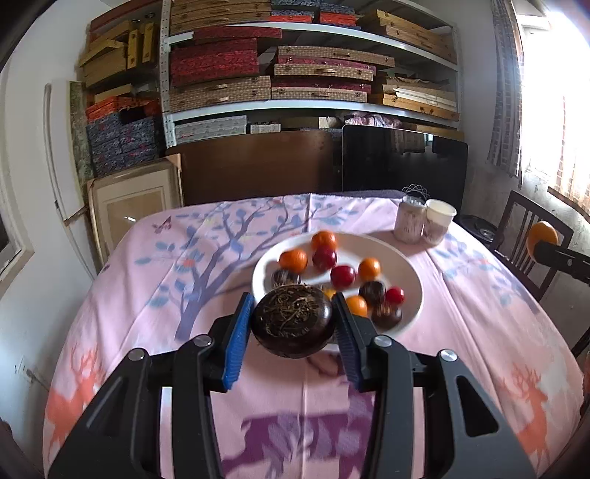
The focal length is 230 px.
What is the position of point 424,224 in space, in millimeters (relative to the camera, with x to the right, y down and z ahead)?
(294, -41, 442)

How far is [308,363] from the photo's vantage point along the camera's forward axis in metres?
0.242

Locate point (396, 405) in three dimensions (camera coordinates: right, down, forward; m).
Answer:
(0.029, 0.045, 0.046)

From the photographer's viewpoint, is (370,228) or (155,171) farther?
(155,171)

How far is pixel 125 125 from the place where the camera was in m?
0.932

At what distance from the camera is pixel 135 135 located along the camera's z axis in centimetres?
97.8

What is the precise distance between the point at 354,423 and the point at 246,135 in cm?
119.1

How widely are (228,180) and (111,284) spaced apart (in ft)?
2.965

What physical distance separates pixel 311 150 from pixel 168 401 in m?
1.188

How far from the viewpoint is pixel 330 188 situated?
1242mm

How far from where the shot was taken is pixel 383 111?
3.604ft

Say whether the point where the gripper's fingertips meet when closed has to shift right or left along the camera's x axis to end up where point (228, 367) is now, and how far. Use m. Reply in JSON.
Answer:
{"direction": "left", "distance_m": 0.022}

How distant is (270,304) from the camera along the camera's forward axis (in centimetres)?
10.7

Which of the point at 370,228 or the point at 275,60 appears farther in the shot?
the point at 275,60

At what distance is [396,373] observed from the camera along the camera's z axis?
58 millimetres

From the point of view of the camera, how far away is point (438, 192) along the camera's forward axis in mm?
1252

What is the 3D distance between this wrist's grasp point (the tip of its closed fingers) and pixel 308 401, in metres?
0.155

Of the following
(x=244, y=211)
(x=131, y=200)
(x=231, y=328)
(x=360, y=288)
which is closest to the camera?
(x=231, y=328)

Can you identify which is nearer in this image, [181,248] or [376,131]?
[181,248]

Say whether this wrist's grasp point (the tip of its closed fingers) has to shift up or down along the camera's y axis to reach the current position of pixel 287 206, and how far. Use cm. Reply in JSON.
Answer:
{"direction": "up", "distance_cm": 12.7}

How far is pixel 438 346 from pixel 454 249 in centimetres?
26.8

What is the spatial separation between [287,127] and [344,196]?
0.756 metres

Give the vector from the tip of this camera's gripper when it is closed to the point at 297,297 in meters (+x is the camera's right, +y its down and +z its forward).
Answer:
(0.003, -0.008, -0.022)

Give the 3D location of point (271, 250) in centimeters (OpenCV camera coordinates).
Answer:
(-3.3, 1.4, 38.2)

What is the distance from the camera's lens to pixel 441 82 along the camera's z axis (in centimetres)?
109.1

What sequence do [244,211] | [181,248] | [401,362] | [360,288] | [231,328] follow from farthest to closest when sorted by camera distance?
[244,211] → [181,248] → [360,288] → [231,328] → [401,362]

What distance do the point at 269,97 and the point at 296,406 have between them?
120.3cm
